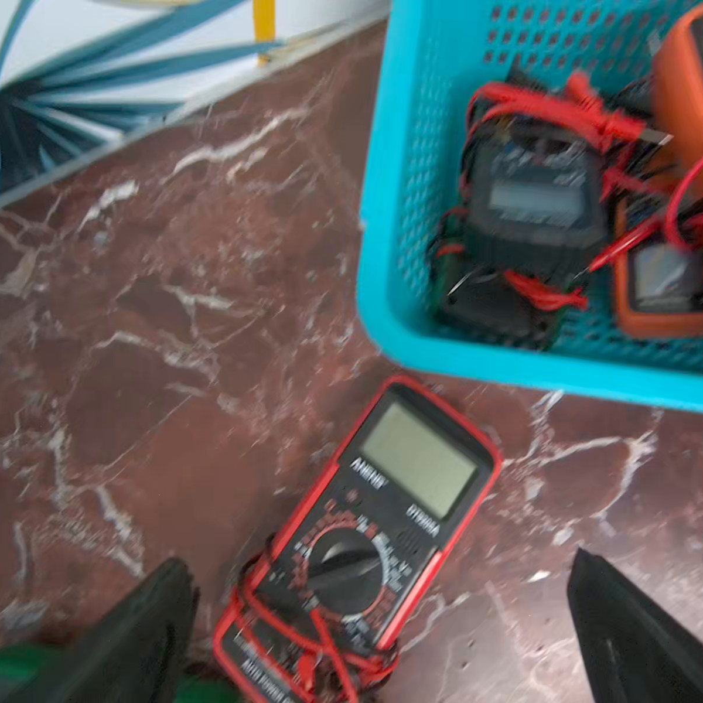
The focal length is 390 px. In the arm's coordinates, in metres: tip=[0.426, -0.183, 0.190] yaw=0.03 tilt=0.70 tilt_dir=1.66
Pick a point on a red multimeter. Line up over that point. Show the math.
Red multimeter: pixel (369, 535)
Where the gripper would land: (395, 500)
Error right in the picture ≈ -0.016 m
Error up in the picture ≈ -0.018 m
Picture right, in the arm's axes = (cos(yaw), sin(yaw)) = (cos(0.03), sin(0.03)) = (1.000, 0.030)
Picture up, in the arm's axes = (-sin(yaw), cos(yaw)) = (-0.030, 1.000)
Move = error right × picture right + error up × picture up = -0.016 × (1.000, 0.030) + (-0.018) × (-0.030, 1.000) = (-0.015, -0.018) m
Goal = tip + move = (0.426, -0.183) + (-0.015, -0.018) = (0.411, -0.201) m
Distance to move = √((-0.015)² + (-0.018)²) = 0.023 m
Lined up before the move (within 0.02 m)? 0.023 ≥ 0.02, so no
